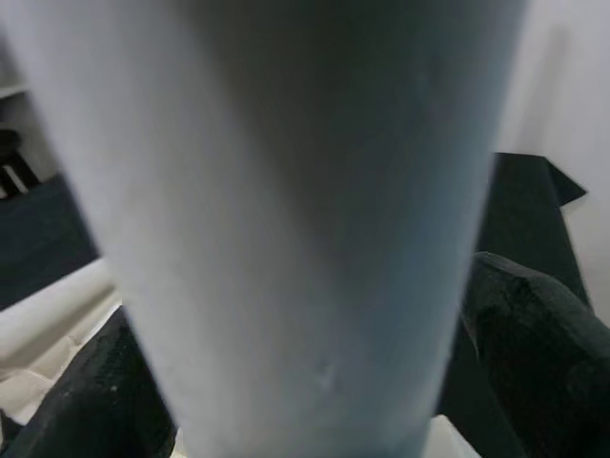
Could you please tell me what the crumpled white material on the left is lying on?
A black surface

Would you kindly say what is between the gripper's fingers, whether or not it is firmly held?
A large pale grey, tapered cylindrical object

Report the depth value at the leg located at [306, 220]. [inches] Answer in JSON.
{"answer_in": 2}

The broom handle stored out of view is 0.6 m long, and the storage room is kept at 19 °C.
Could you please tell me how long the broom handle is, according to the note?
The broom handle is 0.6 m long.

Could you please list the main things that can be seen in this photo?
Grey tapered cylinder, dark gripper fingers, black surface, crumpled white material, pale wall, dark legged object

